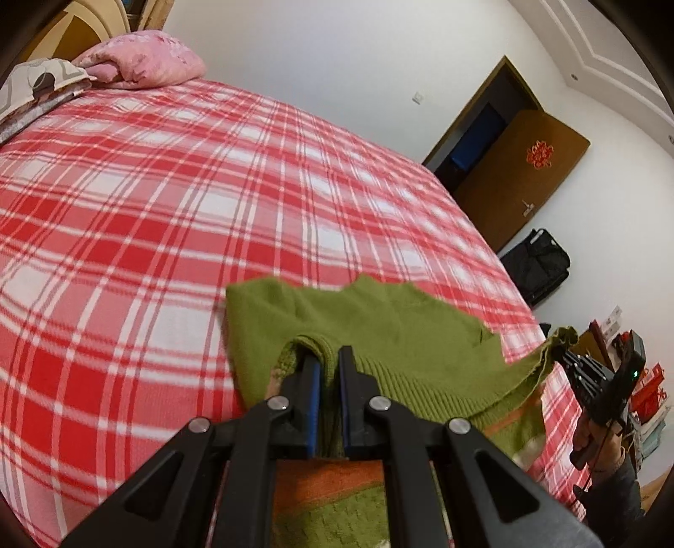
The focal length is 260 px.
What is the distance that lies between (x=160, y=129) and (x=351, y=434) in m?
0.530

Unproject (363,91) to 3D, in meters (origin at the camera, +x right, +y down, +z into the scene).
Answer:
(0.263, -1.505, 1.553)

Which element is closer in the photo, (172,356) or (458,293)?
(172,356)

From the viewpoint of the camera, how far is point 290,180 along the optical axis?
41.5cm

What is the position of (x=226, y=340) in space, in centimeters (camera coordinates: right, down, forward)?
(-8.2, 4.2, 19.1)

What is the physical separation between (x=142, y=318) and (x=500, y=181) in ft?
9.990

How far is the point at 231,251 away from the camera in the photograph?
9.94 inches

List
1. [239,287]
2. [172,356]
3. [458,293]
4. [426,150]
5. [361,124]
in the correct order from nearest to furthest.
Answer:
[172,356] < [239,287] < [458,293] < [361,124] < [426,150]

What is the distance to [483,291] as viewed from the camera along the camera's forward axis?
1.800 ft

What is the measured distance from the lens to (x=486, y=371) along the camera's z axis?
0.318 meters

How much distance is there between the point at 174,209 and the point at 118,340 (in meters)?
0.165

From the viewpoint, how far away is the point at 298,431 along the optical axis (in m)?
0.067

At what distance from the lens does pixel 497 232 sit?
217.7cm

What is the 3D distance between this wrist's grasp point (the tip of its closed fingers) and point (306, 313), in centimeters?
10.4

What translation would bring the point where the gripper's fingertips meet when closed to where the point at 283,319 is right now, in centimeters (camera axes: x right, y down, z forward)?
(-3.7, -0.8, 7.6)

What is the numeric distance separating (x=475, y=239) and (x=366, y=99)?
5.000 feet

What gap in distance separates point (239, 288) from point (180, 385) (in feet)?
0.299

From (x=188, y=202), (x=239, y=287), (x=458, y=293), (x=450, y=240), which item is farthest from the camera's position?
(x=450, y=240)

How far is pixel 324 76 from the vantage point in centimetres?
140.2

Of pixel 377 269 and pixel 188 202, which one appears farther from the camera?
pixel 377 269

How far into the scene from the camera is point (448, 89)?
157.0cm

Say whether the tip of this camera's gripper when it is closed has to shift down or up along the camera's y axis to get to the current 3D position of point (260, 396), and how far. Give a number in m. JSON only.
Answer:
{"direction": "down", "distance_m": 0.040}

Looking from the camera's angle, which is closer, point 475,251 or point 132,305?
point 132,305

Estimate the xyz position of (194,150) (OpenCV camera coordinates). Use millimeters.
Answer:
(-219, -222, 335)

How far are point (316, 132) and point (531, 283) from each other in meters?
2.072

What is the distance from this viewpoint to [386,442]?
0.062 meters

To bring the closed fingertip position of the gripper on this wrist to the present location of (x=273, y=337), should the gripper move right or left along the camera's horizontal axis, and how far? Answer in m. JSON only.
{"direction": "left", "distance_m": 0.043}
